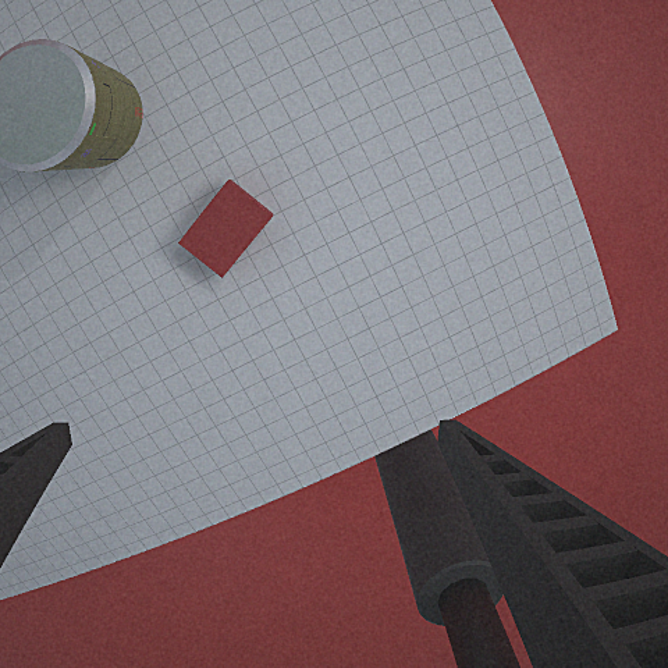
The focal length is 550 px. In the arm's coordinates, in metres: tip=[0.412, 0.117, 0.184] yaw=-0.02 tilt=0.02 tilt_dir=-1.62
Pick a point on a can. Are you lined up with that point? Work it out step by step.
Can: pixel (56, 109)
Going straight down, the gripper lands at: (271, 265)
Error right in the picture: about -0.109 m
Error up in the picture: about 0.108 m
Picture right, in the arm's axes = (cos(yaw), sin(yaw)) = (cos(-0.02), sin(-0.02)) = (1.000, -0.020)
Picture up, in the arm's axes = (-sin(yaw), cos(yaw)) = (0.020, 1.000)
Move = error right * picture right + error up * picture up = -0.109 * (1.000, -0.020) + 0.108 * (0.020, 1.000) = (-0.107, 0.110) m
Goal = tip + move = (0.412, 0.117) + (-0.107, 0.110) = (0.305, 0.227) m
Length of the move = sqrt((-0.107)^2 + 0.110^2) = 0.153 m
Lined up (within 0.02 m)? 0.153 >= 0.02, so no
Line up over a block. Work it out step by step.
Block: pixel (226, 228)
Going straight down, the gripper lands at: (271, 265)
Error right in the picture: about -0.030 m
Error up in the picture: about 0.029 m
Picture right, in the arm's axes = (cos(yaw), sin(yaw)) = (cos(-0.02), sin(-0.02)) = (1.000, -0.020)
Picture up, in the arm's axes = (-sin(yaw), cos(yaw)) = (0.020, 1.000)
Move = error right * picture right + error up * picture up = -0.030 * (1.000, -0.020) + 0.029 * (0.020, 1.000) = (-0.029, 0.030) m
Goal = tip + move = (0.412, 0.117) + (-0.029, 0.030) = (0.383, 0.147) m
Length of the move = sqrt((-0.029)^2 + 0.030^2) = 0.042 m
Lined up already (within 0.02 m)? 0.042 >= 0.02, so no
